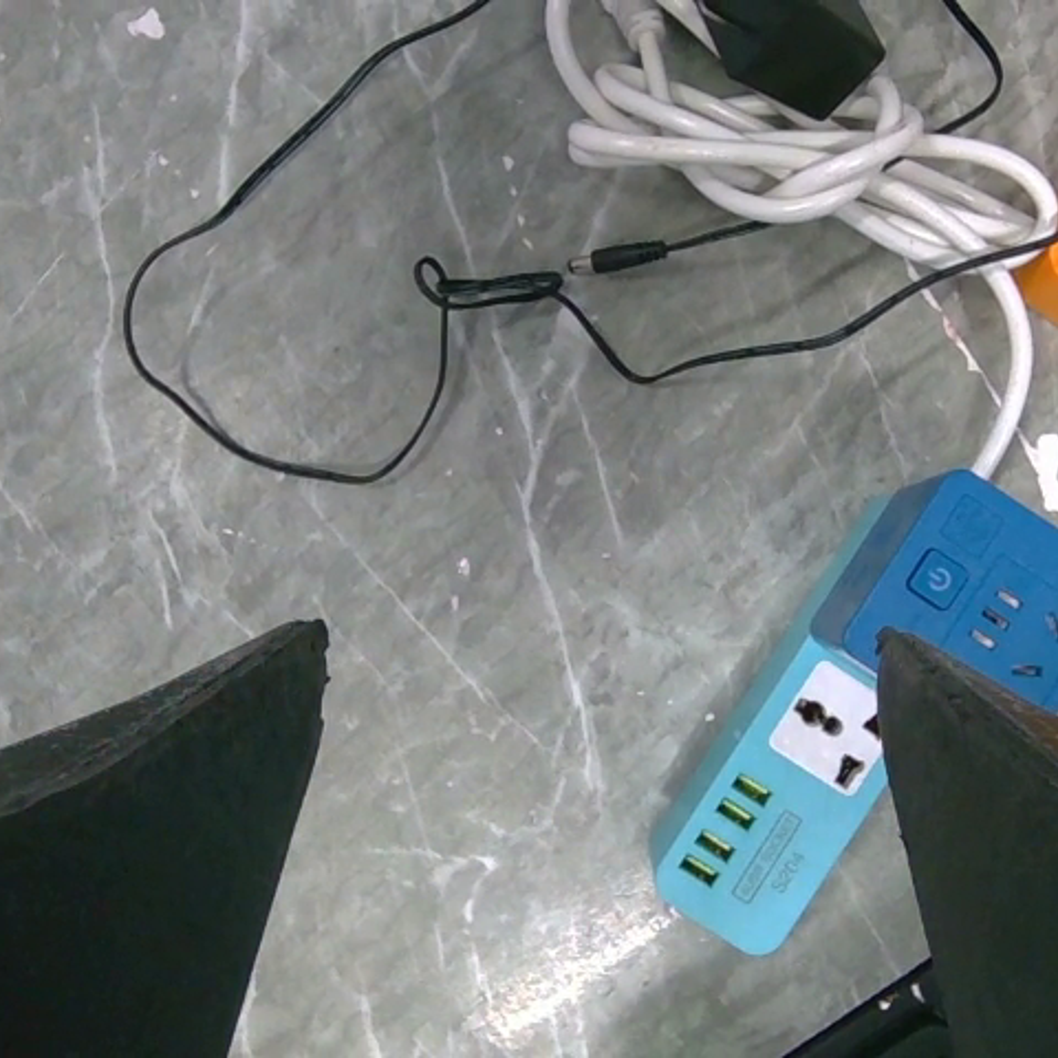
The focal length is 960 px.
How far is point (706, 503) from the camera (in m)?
0.34
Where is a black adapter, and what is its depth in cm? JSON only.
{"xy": [799, 45], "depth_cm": 28.5}
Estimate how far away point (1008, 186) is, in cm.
34.2
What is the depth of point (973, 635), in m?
0.25
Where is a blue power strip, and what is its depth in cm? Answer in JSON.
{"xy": [959, 571], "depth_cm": 25.0}
